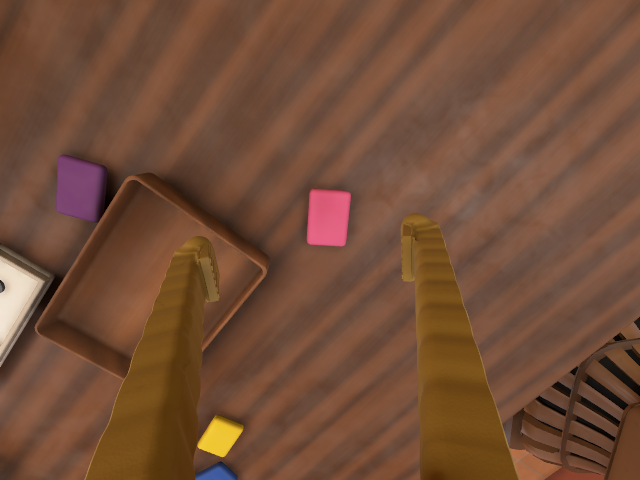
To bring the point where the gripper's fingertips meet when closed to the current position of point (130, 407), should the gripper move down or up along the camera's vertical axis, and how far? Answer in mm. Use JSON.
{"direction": "down", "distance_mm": 40}

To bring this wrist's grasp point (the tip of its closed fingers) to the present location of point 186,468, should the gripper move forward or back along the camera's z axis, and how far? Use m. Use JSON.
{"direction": "back", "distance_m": 0.155}

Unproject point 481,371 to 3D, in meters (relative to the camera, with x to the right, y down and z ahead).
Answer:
(0.045, 0.036, 0.082)

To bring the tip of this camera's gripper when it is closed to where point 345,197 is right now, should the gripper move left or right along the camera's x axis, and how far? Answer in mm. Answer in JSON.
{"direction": "right", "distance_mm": 35}

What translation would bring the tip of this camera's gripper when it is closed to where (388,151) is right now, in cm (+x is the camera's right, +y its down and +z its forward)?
(8.0, -9.9, 7.6)

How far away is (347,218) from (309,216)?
1.61 inches

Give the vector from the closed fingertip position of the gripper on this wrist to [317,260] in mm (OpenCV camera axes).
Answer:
(6, 17, 111)

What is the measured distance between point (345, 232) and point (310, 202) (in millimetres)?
50

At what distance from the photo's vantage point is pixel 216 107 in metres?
0.291

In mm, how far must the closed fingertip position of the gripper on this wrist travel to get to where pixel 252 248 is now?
109

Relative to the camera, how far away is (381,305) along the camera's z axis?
1.201 feet

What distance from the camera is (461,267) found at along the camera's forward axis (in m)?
0.353

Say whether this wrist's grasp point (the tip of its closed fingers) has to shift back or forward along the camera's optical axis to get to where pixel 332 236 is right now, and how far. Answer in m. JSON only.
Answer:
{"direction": "forward", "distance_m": 0.090}

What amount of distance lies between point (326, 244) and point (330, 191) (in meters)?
0.058

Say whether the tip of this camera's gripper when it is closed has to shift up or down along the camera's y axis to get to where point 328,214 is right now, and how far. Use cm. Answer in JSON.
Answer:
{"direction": "up", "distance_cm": 3.4}

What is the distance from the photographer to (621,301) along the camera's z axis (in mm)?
375

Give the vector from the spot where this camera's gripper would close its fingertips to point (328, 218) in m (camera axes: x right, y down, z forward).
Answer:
(0.018, -0.030, 0.084)

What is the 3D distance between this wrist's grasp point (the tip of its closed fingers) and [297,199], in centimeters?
10.3

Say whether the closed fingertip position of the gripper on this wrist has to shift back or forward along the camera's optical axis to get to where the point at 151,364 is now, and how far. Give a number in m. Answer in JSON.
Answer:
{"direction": "back", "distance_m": 0.134}

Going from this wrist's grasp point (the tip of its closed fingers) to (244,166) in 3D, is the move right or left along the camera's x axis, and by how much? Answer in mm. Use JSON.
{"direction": "left", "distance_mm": 70}
